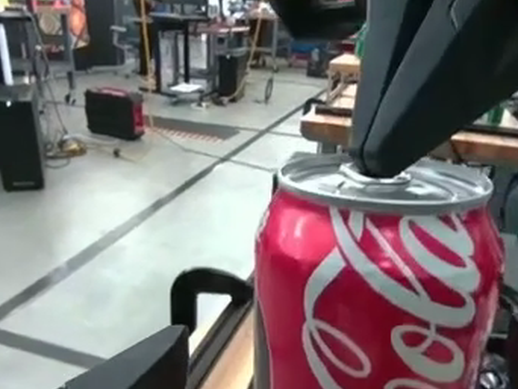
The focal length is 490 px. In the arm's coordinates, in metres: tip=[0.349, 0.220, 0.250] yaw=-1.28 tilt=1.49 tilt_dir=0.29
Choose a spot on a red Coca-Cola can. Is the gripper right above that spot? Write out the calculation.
Red Coca-Cola can: pixel (380, 252)
Where the gripper would land: (330, 348)
Offset right in the picture: about 0.008 m
Offset up in the picture: about -0.004 m
Picture right, in the arm's axes = (cos(yaw), sin(yaw)) = (cos(-1.28), sin(-1.28)) = (0.287, -0.958)
Picture up, in the arm's axes = (-sin(yaw), cos(yaw)) = (0.958, 0.287)
Move = offset right * picture right + offset up * picture up = 0.008 * (0.287, -0.958) + (-0.004) * (0.958, 0.287) = (-0.002, -0.009) m
Goal = tip + move = (0.349, 0.220) + (-0.002, -0.009) = (0.347, 0.211) m
Distance to move = sqrt((-0.002)^2 + (-0.009)^2) = 0.009 m
Lined up (within 0.02 m)? 0.009 < 0.02, so yes
